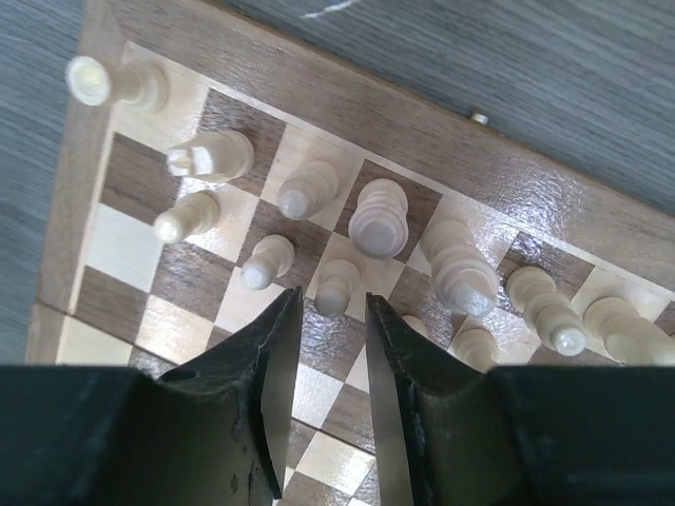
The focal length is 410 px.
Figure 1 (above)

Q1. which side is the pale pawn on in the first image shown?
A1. Right.

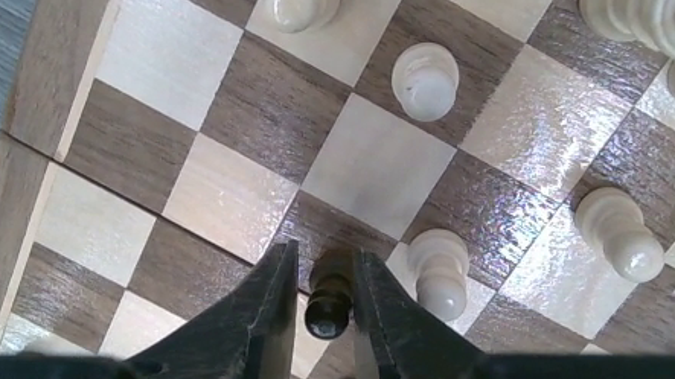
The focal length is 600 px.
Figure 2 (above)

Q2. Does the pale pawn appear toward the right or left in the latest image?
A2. Right.

